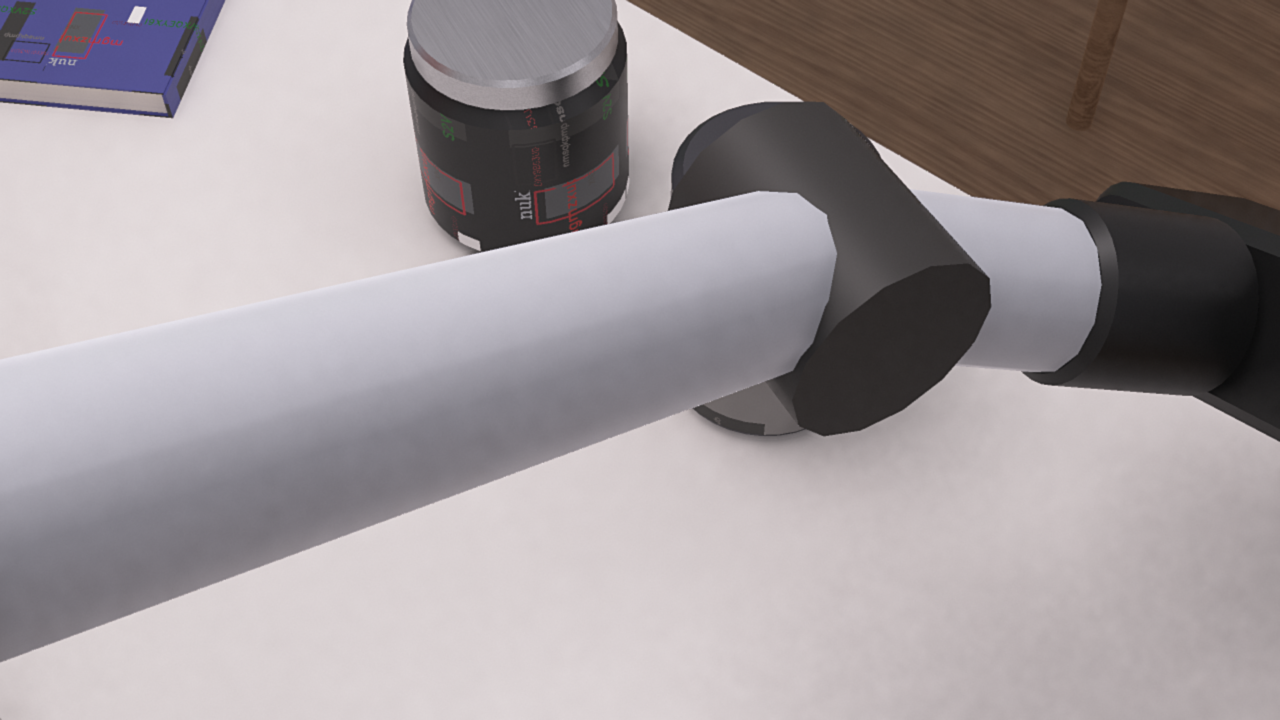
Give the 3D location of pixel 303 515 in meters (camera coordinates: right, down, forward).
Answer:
(-0.056, 0.026, 0.272)

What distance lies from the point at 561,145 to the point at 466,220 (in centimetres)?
6.0

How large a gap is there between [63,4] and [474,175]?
0.252 metres

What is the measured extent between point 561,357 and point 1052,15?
169.5cm

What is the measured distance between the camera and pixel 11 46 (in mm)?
738

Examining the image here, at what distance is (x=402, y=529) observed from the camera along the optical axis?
1.961 feet

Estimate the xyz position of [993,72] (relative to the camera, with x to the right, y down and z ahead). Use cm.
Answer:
(39.6, -32.2, 182.8)

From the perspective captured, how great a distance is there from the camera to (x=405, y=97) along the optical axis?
738mm

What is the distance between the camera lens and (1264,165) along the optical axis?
173.7cm

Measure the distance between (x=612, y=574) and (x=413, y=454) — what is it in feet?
1.003

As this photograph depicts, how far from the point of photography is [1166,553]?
59.0cm

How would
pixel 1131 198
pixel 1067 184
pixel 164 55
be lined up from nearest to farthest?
1. pixel 1131 198
2. pixel 164 55
3. pixel 1067 184

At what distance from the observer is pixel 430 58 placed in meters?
0.610

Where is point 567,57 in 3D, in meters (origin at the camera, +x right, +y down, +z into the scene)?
(-0.027, -0.113, 0.609)

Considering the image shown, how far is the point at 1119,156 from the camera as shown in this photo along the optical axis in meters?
1.747

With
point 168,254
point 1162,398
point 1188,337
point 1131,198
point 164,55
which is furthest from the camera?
point 164,55

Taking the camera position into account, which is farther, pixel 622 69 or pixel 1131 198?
pixel 622 69

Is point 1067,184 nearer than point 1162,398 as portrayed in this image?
No

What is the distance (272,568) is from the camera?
1.929 feet

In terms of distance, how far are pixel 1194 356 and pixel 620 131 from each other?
28.0 cm

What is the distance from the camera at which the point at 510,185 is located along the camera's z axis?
0.637 meters

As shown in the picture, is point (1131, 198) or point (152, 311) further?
point (152, 311)

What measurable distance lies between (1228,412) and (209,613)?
34.7cm
